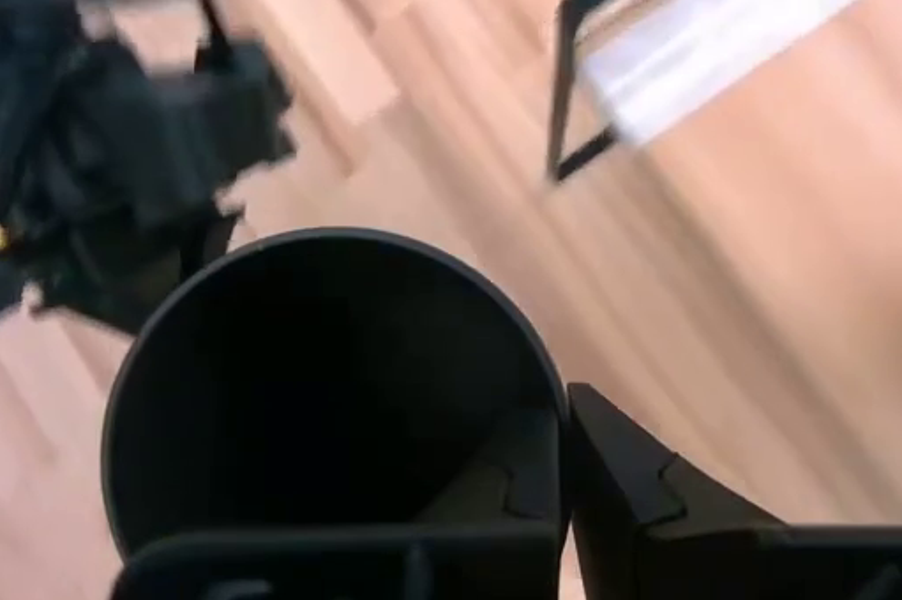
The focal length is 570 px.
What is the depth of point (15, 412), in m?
0.371
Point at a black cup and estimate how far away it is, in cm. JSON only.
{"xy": [332, 366], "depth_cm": 14.0}
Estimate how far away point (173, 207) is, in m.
0.199
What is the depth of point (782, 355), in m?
0.361
